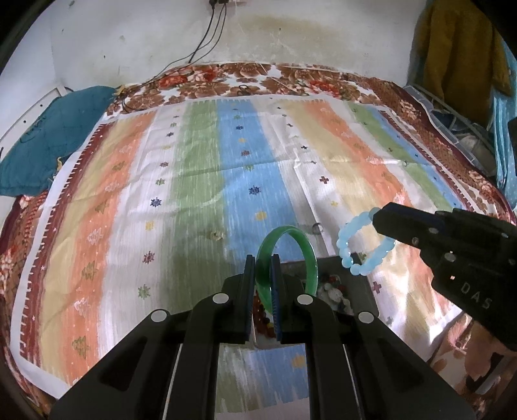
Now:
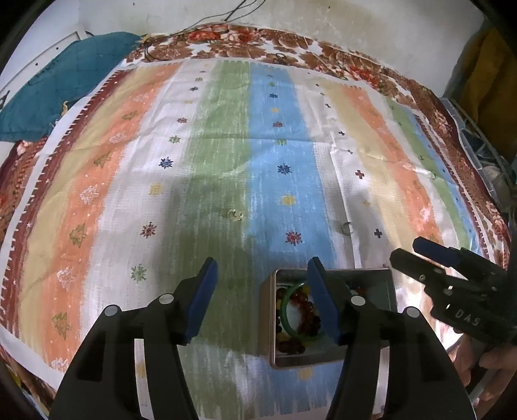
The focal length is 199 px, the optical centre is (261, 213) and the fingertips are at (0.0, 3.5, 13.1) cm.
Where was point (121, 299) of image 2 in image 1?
[132, 316]
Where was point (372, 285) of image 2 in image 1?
[345, 271]
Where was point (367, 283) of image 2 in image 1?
[341, 270]
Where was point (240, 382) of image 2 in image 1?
[239, 374]
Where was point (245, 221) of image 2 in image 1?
[225, 239]
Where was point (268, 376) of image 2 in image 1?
[264, 367]
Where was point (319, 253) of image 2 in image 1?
[292, 254]
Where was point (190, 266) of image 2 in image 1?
[184, 280]
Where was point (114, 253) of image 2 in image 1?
[122, 280]
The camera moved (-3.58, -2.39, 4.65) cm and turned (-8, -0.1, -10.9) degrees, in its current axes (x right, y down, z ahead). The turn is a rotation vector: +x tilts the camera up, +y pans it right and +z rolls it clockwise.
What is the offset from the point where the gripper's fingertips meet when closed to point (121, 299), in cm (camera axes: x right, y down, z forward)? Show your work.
Same point in image 1: (132, 316)
Lens distortion: large, but it has little effect on this depth
Corrected for the turn = (132, 316) rotated by (8, 0.1, 10.9) degrees = (125, 259)
Parallax in y = 259 − 299 = -40 px
Pixels from centre = 259 − 213 = 46 px
Depth = (focal length × move down − pixels from centre × move ahead) ÷ parallax = (199 × (-2.39) − 46 × 4.65) ÷ (-40) = (-475.61 − 213.9) ÷ (-40) = -689.51 ÷ (-40) = 17.2 cm
Right of the camera ≈ -16.2 cm
Down from the camera ≈ 9.9 cm
Offset = (right, down, depth) − fingertips = (-16.2, 9.9, 17.2) − (0.0, 3.5, 13.1) = (-16.2, 6.4, 4.1) cm
Would the fingertips close on that exact spot? no
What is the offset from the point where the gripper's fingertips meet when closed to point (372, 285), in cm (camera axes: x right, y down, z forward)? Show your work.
Same point in image 1: (345, 271)
Lens distortion: too large to triangulate
Depth by eye ≈ 20.8 cm
Right of the camera ≈ 13.7 cm
Down from the camera ≈ 8.9 cm
Offset = (right, down, depth) − fingertips = (13.7, 8.9, 20.8) − (0.0, 3.5, 13.1) = (13.7, 5.4, 7.7) cm
Would the fingertips close on that exact spot? no
